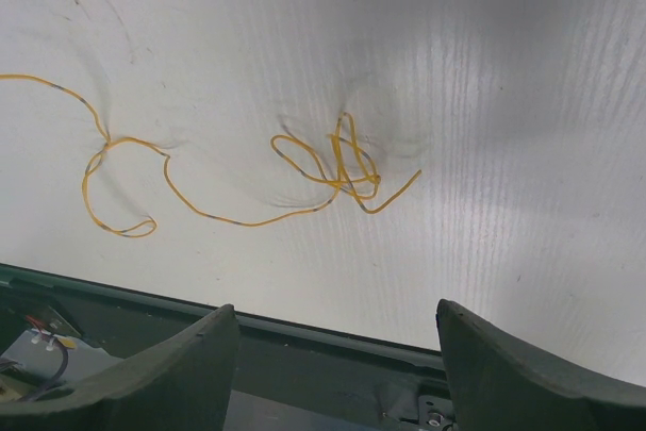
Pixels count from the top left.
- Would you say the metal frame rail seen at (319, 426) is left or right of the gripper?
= left
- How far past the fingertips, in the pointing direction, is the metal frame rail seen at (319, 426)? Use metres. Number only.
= 0.078
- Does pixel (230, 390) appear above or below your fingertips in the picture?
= below
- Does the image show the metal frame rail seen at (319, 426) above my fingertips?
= no
